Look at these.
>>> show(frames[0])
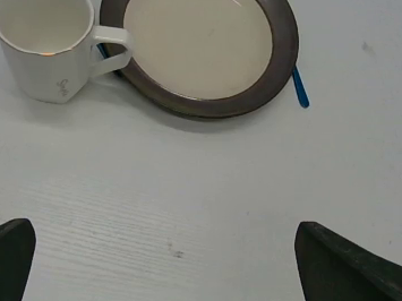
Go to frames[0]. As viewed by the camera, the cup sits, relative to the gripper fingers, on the left.
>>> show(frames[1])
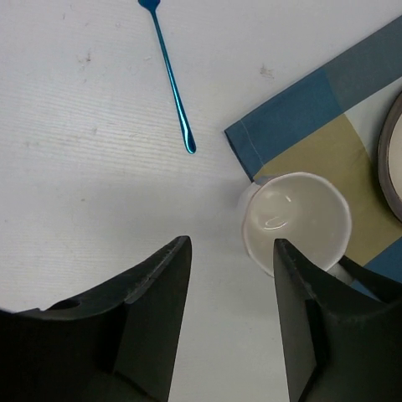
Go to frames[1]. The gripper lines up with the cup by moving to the right.
